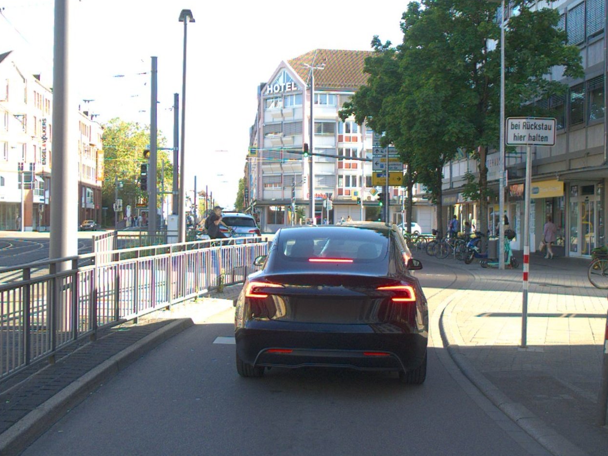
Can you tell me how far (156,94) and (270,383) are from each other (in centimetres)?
2000

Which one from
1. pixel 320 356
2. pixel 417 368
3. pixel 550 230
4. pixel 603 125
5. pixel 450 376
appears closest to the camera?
pixel 320 356

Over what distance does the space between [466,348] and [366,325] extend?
2.94m

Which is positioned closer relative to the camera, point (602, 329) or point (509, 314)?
point (602, 329)

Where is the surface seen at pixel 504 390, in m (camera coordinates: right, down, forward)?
(1.82, 1.40, 7.19)

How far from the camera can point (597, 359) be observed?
28.6 ft

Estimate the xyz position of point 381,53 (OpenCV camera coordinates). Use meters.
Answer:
(3.78, -8.12, 38.37)

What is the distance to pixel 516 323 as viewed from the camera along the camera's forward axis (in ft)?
38.6

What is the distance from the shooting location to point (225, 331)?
413 inches

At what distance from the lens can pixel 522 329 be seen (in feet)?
36.5

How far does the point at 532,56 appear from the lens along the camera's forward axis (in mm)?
28039

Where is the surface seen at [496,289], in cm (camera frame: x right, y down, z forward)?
(427, 129, 1759)

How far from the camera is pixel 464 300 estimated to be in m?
14.9

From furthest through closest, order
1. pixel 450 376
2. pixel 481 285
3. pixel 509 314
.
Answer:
pixel 481 285
pixel 509 314
pixel 450 376

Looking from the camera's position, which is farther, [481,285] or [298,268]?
[481,285]

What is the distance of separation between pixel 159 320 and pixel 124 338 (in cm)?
148

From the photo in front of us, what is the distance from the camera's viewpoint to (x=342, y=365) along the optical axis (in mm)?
6800

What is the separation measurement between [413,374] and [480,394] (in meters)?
0.62

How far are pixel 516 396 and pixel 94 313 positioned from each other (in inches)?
180

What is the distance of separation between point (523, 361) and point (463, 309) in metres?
4.87

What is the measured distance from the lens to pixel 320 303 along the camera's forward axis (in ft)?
22.4

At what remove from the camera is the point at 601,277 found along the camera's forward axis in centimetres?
1888

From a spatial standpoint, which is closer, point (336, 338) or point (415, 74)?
point (336, 338)
